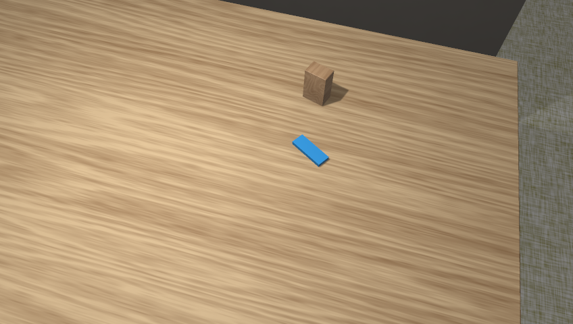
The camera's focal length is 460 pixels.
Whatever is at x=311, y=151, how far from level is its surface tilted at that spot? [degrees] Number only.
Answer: 0
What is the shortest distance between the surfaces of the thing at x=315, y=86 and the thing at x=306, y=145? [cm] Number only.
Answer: 7.8
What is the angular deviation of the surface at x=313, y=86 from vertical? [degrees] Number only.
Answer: 0
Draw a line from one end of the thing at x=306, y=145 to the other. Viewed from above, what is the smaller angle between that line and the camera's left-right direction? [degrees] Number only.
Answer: 47
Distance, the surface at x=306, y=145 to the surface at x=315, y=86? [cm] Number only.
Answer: 10.8
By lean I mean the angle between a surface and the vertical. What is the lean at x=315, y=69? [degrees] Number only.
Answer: 89
